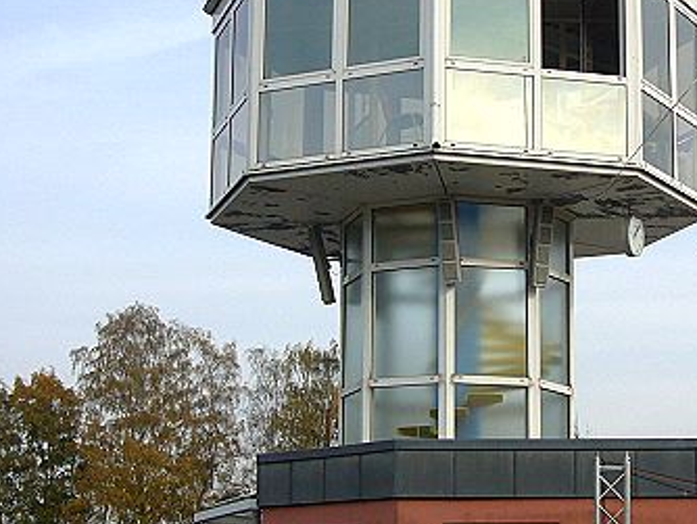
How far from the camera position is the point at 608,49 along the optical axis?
21418mm

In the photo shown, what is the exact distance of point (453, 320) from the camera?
20.2 meters

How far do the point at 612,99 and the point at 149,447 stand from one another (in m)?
38.8

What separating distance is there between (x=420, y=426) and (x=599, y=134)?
396 centimetres

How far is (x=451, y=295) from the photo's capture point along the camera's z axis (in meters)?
20.2

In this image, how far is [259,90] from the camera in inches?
789

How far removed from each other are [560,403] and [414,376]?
1.91 meters

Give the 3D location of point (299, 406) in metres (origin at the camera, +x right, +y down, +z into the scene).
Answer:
(-1.73, 5.09, 61.92)

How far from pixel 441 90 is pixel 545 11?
3561mm

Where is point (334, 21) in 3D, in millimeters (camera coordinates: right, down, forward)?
(-150, -2685, 19626)

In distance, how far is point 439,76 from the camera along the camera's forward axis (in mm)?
18882

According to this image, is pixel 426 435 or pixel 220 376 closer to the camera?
pixel 426 435

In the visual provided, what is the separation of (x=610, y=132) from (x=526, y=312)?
249 cm

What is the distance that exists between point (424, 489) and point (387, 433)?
347 centimetres

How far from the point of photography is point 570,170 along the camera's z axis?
62.8ft

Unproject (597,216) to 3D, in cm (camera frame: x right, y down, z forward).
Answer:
(306, -57, 2138)

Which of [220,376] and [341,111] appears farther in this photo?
[220,376]

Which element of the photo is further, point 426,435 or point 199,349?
point 199,349

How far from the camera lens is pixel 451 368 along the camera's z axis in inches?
793

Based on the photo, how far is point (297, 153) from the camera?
19.5 metres

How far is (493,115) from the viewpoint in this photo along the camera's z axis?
1902 cm
